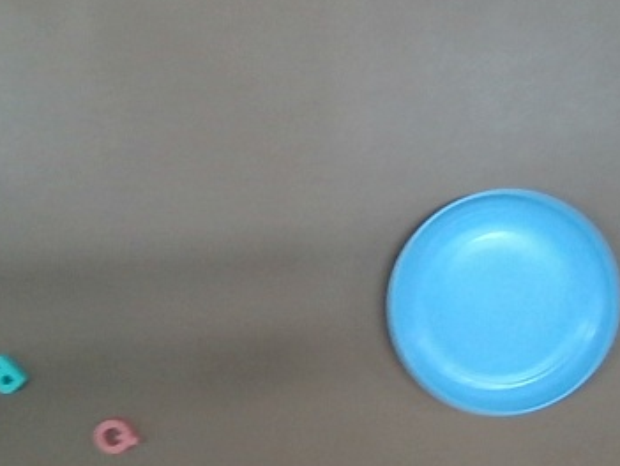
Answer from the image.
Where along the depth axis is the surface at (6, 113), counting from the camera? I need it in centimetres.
I'd say 63.2 centimetres.
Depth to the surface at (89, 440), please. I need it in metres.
It's 0.656 metres away.
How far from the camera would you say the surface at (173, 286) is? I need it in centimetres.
I'd say 63.0 centimetres.
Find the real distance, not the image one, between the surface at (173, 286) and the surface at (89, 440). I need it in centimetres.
Looks like 17.0 centimetres.
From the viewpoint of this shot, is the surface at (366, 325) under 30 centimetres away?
No
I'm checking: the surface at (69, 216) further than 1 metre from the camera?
No
